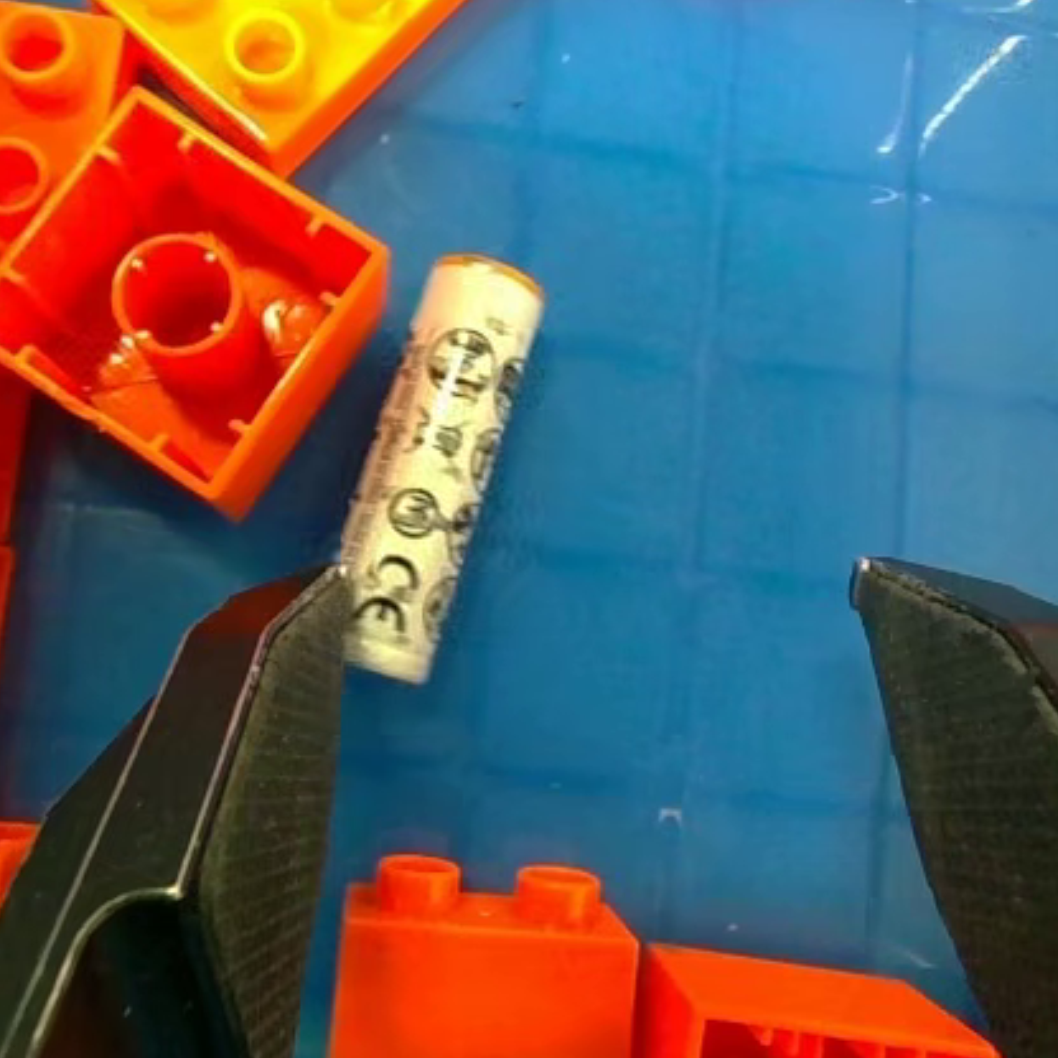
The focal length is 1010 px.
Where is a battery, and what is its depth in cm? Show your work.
Pixel: (441, 469)
Endpoints: (365, 667), (493, 260)
Apparent span = √((493 - 365)² + (667 - 260)²) = 427 px
Real span ≈ 4.9 cm
Distance = focal length × real span / apparent span = 1010 × 4.9 / 427 = 11.6 cm
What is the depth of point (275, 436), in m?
0.11
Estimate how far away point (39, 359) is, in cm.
10.3
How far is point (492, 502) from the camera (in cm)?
12.5
